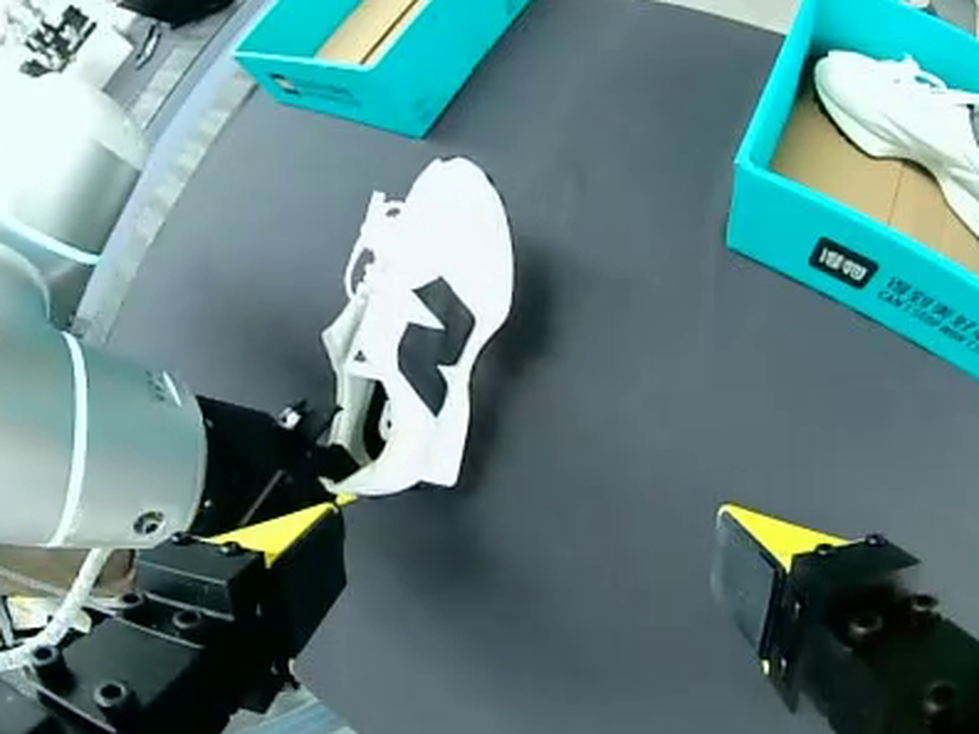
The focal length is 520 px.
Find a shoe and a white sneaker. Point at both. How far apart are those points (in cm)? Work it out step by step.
Shoe: pixel (428, 280), depth ≈ 39.4 cm
White sneaker: pixel (891, 107), depth ≈ 39.3 cm
Difference across the image ≈ 47.4 cm
Depth difference = 39.4 - 39.3 = 0.1 cm
Distance = sqrt(difference across the image^2 + depth difference^2) = sqrt(47.4^2 + 0.1^2) = 47.4 cm
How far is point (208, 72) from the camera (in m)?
1.063
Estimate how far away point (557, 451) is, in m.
0.469
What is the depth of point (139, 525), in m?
0.170
